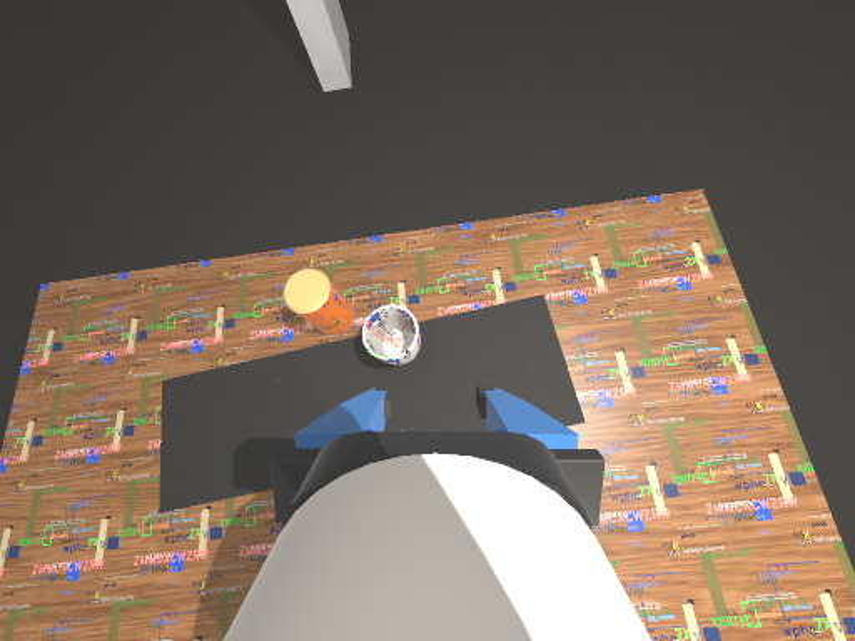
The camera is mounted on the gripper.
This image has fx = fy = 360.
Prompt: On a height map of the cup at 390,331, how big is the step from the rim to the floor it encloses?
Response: 8 cm

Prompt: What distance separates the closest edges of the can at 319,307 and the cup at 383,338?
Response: 5 cm

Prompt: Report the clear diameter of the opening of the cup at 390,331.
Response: 7 cm

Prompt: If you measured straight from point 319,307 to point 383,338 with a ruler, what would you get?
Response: 12 cm

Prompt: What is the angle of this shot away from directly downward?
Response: 18°

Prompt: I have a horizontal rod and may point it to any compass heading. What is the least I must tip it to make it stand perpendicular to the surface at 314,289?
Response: 90°

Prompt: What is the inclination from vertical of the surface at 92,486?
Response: 90°

